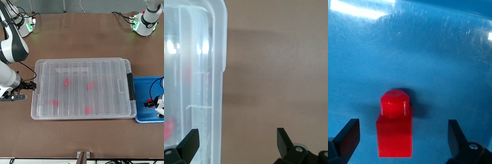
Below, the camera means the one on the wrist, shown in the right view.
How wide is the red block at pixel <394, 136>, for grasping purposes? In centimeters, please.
Approx. 3.0 cm
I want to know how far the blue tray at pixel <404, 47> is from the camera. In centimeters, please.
Approx. 15.7 cm
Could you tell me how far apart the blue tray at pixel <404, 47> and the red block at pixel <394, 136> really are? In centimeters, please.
Approx. 7.8 cm
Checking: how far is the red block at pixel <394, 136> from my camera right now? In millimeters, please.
Approx. 146 mm
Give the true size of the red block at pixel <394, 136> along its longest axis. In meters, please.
Approx. 0.059 m
